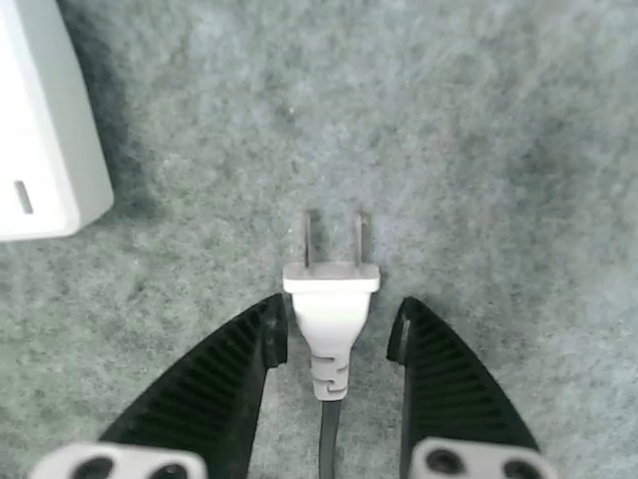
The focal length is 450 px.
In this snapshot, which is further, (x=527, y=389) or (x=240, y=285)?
(x=527, y=389)

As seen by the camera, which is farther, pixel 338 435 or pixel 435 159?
pixel 338 435

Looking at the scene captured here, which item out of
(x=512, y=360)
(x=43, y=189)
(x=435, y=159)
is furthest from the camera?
(x=512, y=360)

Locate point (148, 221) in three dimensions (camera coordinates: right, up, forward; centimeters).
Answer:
(-4.5, 0.4, 12.2)

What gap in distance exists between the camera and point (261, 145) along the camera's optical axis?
115 millimetres

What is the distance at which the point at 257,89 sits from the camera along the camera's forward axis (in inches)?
4.30

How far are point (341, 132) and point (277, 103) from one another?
0.018 m

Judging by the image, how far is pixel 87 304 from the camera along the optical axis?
0.132 meters

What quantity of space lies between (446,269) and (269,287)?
0.173 feet

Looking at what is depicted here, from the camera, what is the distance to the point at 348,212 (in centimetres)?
12.4

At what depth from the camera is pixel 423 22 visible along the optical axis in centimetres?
10.5

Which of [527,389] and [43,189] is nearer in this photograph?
[43,189]

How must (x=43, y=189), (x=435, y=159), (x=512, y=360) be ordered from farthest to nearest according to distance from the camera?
(x=512, y=360) > (x=435, y=159) > (x=43, y=189)

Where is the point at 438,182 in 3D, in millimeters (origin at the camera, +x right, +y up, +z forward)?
(34, 14, 123)

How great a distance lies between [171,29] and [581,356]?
0.520 feet

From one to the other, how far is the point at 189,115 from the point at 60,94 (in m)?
0.027

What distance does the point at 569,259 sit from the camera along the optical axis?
5.36 inches

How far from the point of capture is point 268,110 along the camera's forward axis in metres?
0.111

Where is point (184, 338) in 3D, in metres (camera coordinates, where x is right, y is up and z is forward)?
(-0.040, -0.032, 0.138)

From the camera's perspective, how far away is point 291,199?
12.2 cm

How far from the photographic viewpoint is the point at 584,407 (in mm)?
164

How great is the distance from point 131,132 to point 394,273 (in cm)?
8.1

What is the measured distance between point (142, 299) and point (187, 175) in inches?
1.63
